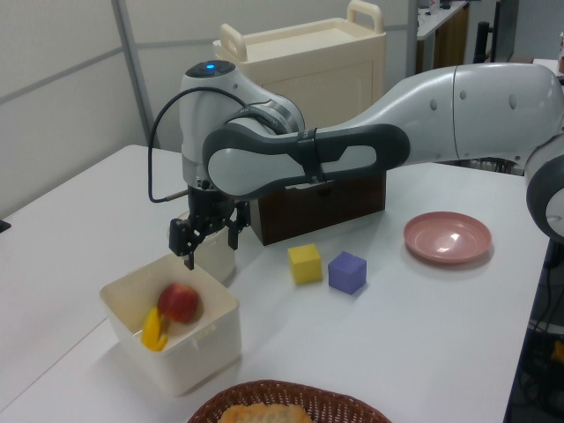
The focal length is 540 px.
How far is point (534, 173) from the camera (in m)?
0.592
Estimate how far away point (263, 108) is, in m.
0.708
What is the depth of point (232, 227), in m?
0.911
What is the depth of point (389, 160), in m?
0.615
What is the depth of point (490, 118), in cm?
58.3
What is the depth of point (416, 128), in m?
0.606
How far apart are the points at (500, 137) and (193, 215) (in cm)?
47.0
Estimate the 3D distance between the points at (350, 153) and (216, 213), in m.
0.296
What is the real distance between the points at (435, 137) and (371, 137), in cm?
7.4
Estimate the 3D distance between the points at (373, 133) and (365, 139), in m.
0.011
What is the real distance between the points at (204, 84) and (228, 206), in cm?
21.4
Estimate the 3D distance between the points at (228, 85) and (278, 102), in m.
0.070
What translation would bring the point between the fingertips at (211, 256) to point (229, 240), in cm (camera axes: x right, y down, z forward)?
3.1, -2.7, 1.9
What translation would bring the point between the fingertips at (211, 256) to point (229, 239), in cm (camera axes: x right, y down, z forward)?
3.1, -2.8, 1.8
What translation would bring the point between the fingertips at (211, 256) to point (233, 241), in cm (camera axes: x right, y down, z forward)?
3.9, -2.4, 0.9
